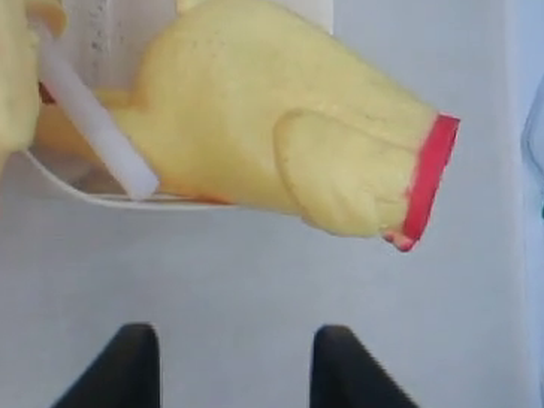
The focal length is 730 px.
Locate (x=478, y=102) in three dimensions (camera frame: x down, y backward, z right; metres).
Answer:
(-0.108, -0.795, 0.219)

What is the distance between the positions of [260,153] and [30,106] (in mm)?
101

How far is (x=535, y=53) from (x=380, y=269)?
409 mm

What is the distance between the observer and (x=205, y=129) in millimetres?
249

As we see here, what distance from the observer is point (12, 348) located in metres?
0.360

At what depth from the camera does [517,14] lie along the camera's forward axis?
0.846 meters

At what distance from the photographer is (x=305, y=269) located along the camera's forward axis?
1.801 ft

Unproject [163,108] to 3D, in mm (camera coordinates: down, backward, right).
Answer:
(-34, -255, -38)

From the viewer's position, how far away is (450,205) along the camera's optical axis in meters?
0.738

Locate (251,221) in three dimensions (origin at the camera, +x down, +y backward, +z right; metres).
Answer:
(0.012, -0.503, -0.014)

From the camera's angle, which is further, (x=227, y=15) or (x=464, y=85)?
(x=464, y=85)

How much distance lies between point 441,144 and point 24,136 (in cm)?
14.5

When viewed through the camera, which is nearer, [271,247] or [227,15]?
[227,15]

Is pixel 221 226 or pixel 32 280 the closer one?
pixel 32 280

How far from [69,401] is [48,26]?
225 mm

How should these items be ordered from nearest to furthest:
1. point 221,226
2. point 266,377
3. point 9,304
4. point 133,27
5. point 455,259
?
point 9,304 < point 133,27 < point 221,226 < point 266,377 < point 455,259

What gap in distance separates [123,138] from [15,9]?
0.316 feet

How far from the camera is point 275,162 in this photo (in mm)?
244

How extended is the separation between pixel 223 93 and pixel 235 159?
0.90 inches

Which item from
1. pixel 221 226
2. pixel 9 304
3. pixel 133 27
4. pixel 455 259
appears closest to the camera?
pixel 9 304

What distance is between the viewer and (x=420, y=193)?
24.6 cm

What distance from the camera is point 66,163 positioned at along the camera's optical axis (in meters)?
0.272

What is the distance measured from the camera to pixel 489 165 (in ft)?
2.668
